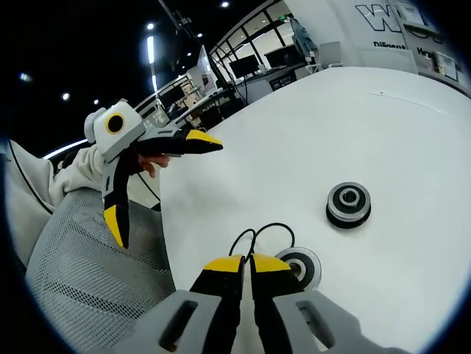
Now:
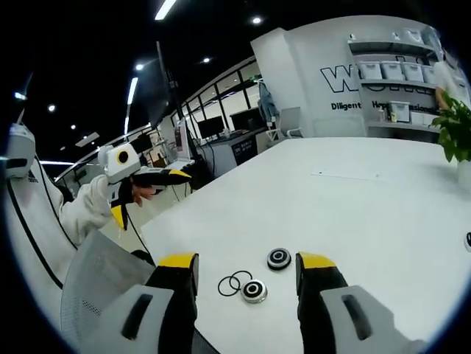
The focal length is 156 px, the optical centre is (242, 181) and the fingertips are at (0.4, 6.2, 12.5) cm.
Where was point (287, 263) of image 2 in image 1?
[366, 215]
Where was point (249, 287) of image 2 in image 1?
[290, 265]
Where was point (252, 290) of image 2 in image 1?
[295, 273]
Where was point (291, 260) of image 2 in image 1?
[371, 208]
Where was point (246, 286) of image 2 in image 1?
[284, 261]
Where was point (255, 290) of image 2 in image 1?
[300, 273]
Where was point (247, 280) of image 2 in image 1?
[285, 247]
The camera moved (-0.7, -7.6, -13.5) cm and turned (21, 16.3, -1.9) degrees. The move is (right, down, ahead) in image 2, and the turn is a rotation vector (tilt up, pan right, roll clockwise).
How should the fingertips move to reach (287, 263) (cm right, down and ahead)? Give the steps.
Match in image 1: (366, 215)
Lens distortion: too large to triangulate
Depth ≈ 23.6 cm
Right of the camera ≈ 7.7 cm
Down from the camera ≈ 14.3 cm
From the fingertips = (right, down, depth) − fingertips = (7.7, 14.3, 23.6) − (0.4, 6.2, 12.5) = (7.3, 8.1, 11.1) cm
Between the fingers? no
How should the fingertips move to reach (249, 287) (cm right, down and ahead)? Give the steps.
Match in image 1: (290, 265)
Lens distortion: too large to triangulate
Depth ≈ 20.7 cm
Right of the camera ≈ 1.1 cm
Down from the camera ≈ 17.0 cm
From the fingertips = (right, down, depth) − fingertips = (1.1, 17.0, 20.7) − (0.4, 6.2, 12.5) = (0.7, 10.8, 8.2) cm
Between the fingers? no
